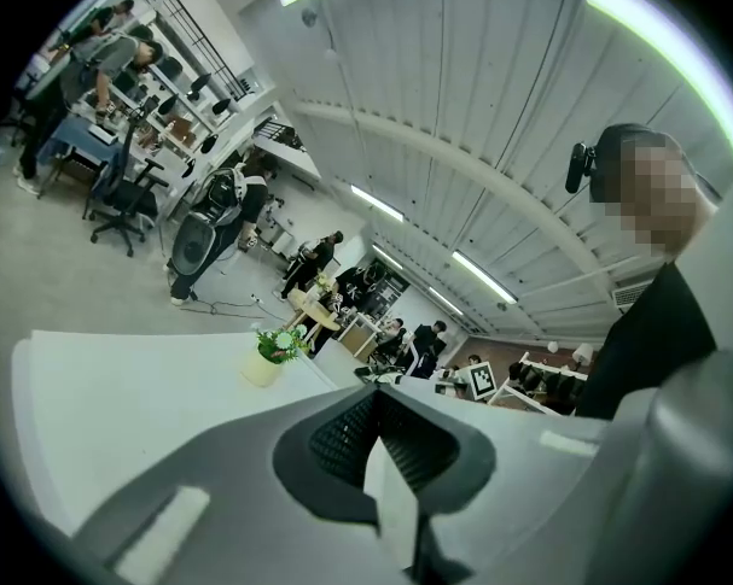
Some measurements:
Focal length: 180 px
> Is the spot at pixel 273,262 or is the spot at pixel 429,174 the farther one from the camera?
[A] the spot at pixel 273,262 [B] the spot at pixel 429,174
A
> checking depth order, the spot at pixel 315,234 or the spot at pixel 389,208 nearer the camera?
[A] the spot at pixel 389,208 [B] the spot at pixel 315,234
A
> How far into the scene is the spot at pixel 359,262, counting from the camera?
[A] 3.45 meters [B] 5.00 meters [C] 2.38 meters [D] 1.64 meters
B
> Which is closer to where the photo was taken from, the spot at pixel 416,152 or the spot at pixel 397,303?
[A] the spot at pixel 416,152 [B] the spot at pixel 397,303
A
